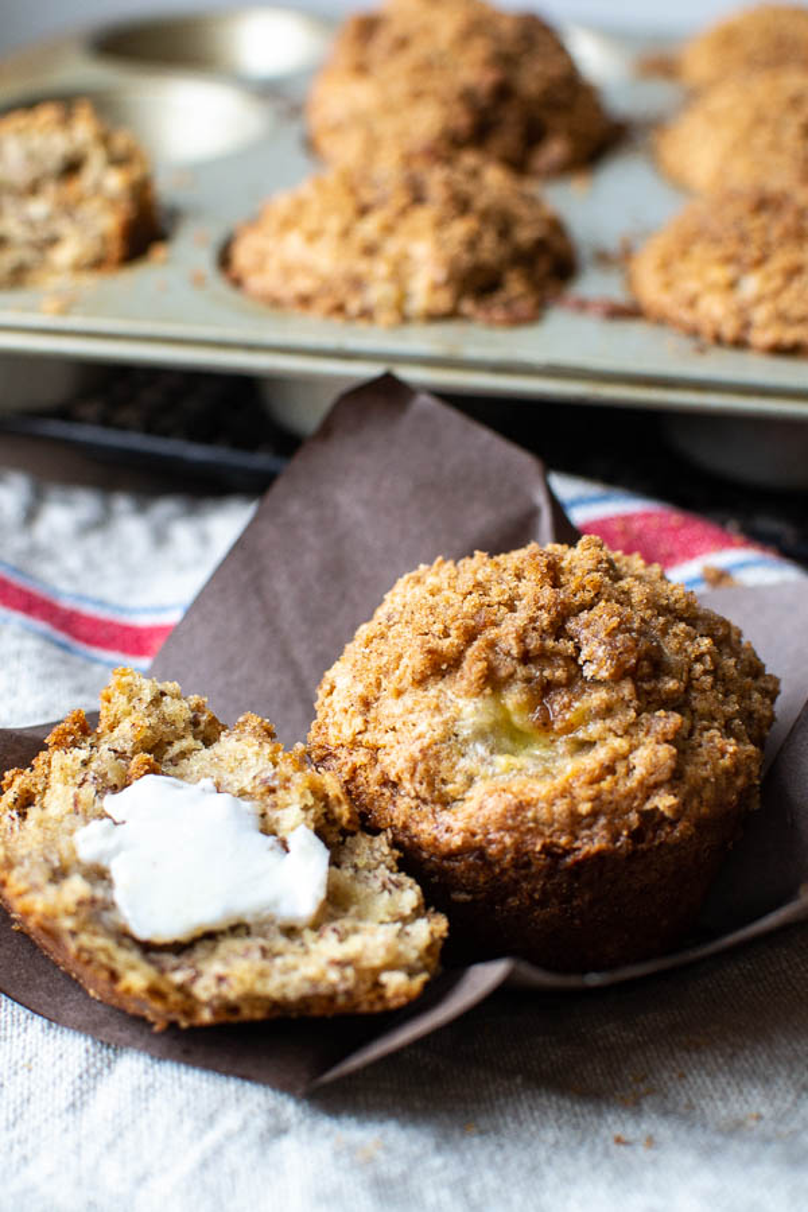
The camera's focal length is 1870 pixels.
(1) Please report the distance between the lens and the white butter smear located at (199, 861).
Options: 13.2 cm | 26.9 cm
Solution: 26.9 cm
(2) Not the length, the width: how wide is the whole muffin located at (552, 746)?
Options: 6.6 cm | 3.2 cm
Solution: 6.6 cm
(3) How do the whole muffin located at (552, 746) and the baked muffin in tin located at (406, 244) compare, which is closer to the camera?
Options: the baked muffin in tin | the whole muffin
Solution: the whole muffin
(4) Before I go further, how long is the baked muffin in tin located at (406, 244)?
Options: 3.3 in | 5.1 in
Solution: 3.3 in
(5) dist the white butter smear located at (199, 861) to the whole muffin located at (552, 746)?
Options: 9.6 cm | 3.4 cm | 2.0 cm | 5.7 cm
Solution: 5.7 cm
